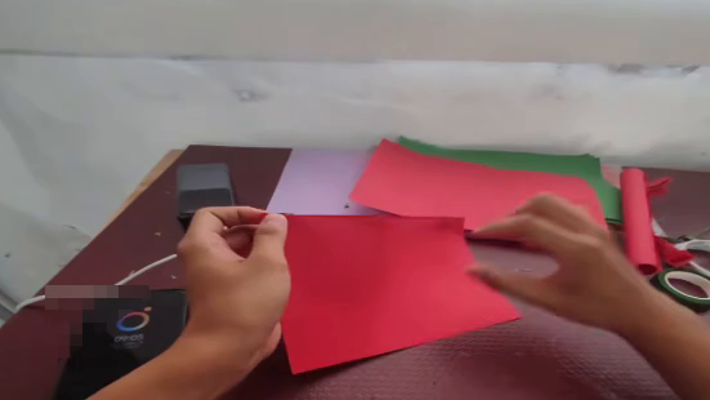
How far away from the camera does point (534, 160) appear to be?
1.951 feet

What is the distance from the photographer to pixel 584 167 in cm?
59.9

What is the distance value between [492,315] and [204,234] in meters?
0.248

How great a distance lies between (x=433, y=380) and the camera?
0.263 meters

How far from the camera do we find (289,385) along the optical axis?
0.260 m

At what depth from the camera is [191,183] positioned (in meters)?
0.462

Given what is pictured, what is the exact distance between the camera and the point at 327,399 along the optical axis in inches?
9.71

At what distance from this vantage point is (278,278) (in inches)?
9.37

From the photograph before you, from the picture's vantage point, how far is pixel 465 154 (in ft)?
1.973

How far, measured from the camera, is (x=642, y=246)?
0.407m

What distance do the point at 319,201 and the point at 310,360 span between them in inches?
11.38

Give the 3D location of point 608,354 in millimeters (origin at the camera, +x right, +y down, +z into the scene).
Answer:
(211, 165, 287)

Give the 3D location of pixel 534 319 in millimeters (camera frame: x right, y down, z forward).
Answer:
(161, 139, 326)

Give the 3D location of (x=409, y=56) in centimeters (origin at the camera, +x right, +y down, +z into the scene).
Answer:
(7.4, -23.6, 60.2)
